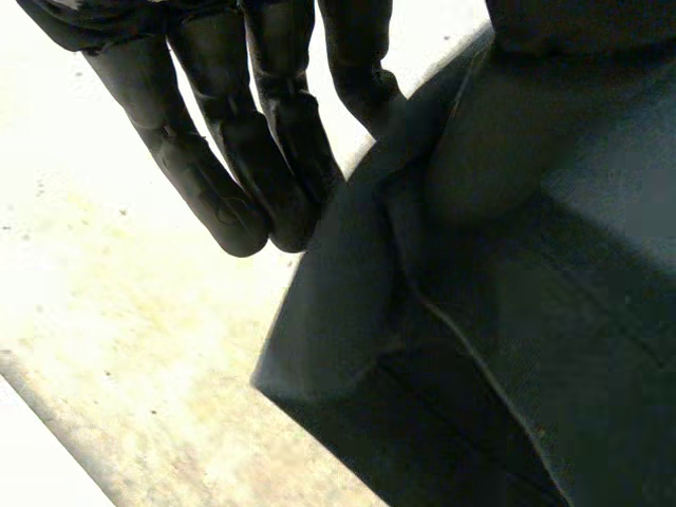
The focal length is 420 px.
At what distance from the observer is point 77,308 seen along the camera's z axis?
2.119 ft

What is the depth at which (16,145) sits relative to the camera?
2.247 ft

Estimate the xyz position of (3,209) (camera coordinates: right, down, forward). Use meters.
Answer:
(-0.546, -0.077, 0.668)

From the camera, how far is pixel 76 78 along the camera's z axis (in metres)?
0.705

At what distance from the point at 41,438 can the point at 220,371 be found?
0.911 ft

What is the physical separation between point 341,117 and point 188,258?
35.6cm

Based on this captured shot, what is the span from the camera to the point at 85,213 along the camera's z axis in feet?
2.205

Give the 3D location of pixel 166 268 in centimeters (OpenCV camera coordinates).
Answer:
(-27.6, 1.9, 66.1)

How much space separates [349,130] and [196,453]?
577 millimetres

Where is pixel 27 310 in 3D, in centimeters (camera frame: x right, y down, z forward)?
(-48.7, 8.3, 64.3)

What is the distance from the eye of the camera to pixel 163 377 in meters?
0.634

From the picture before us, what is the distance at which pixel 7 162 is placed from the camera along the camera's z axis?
0.680 m

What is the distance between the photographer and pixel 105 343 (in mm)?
639

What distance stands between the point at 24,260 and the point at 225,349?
0.353 m

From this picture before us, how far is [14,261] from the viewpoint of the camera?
0.655 meters

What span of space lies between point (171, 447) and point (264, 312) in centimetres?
24.3

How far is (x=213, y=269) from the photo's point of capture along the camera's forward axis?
66.4cm

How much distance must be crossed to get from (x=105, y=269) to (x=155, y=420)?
0.250 metres
